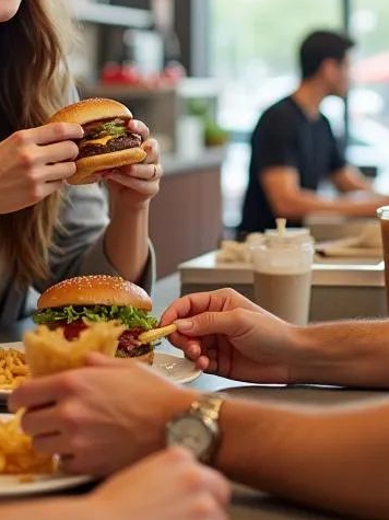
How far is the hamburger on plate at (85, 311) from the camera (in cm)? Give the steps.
Opposite edges: (37, 305), (153, 347)
Physical size ≈ 17.5 cm
Size in the image = sqrt((153 - 37)^2 + (347 - 305)^2) = 123 px
Focal length ≈ 1340 px
Distance from the camera = focal length * physical size / size in the image = 1340 * 17.5 / 123 = 190.7 cm
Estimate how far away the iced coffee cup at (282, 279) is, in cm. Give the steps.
Opposite edges: (282, 220), (274, 315)
Physical size ≈ 16.2 cm
Size in the image = sqrt((282 - 274)^2 + (315 - 220)^2) = 95 px
Distance from the camera = focal length * physical size / size in the image = 1340 * 16.2 / 95 = 228.5 cm
